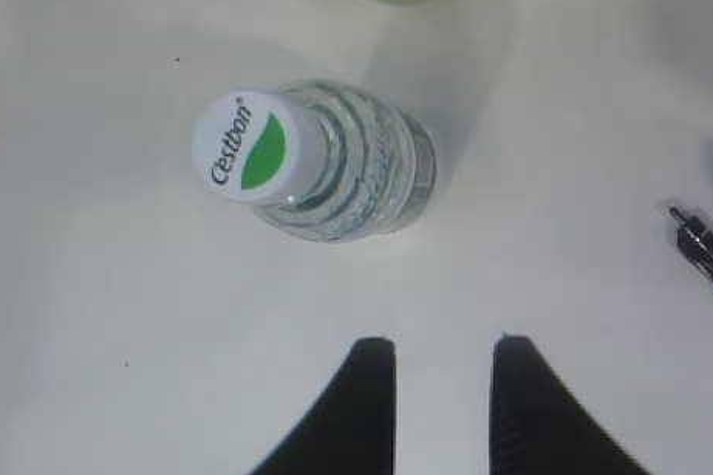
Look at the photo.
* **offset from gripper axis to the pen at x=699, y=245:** right 12.0 cm; down 7.4 cm
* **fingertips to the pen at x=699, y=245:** 25.8 cm
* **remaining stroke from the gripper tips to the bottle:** 11.0 cm
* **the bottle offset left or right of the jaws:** left 3.2 cm
